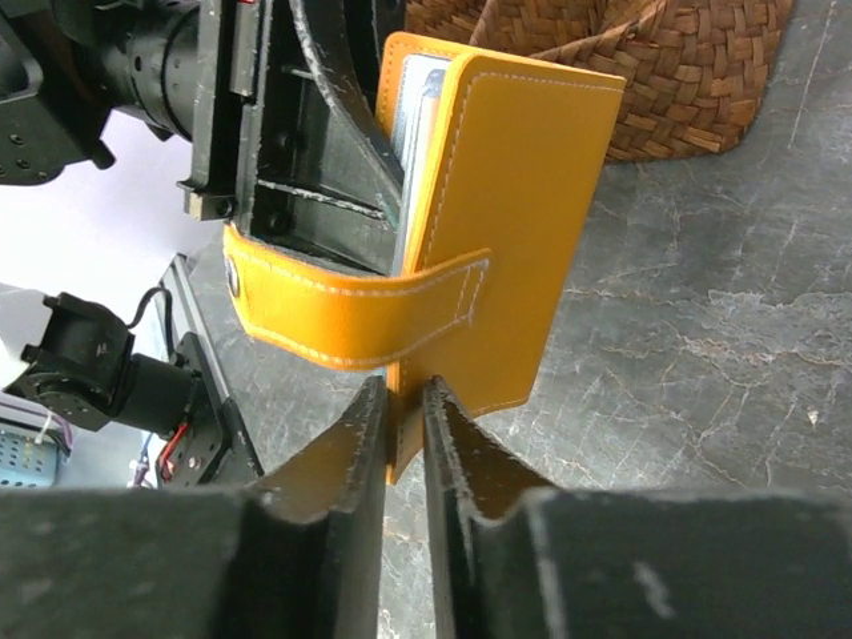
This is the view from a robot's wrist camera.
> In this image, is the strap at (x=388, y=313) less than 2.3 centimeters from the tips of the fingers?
nope
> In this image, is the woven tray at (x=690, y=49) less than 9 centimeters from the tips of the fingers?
nope
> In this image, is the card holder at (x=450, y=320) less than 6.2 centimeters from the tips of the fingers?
yep
